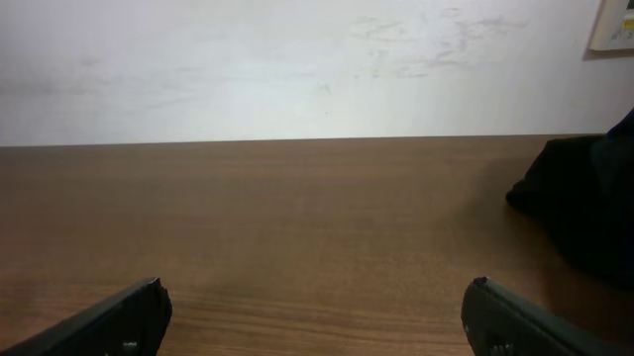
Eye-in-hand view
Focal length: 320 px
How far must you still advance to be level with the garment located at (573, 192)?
The garment: 210 millimetres.

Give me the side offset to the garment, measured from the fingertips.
255 millimetres to the right.

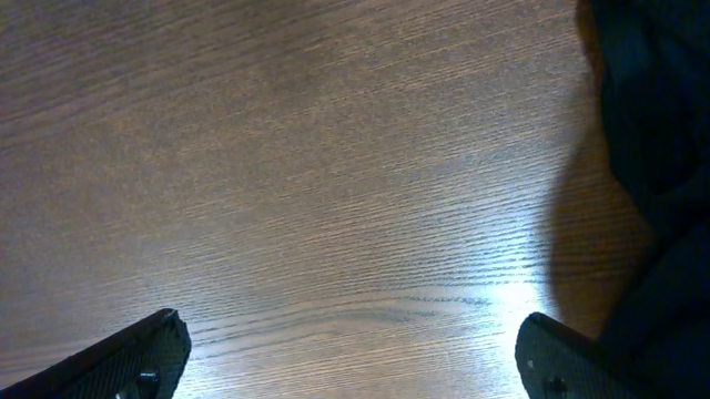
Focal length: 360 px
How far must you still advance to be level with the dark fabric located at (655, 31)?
The dark fabric: 102 millimetres.

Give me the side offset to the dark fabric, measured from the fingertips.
132 millimetres to the right.

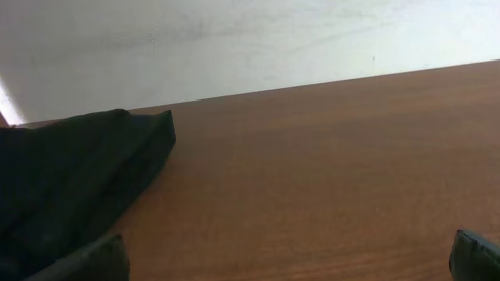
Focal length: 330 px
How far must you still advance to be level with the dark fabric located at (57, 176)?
The dark fabric: 220 millimetres.

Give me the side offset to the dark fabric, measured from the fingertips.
247 millimetres to the left.

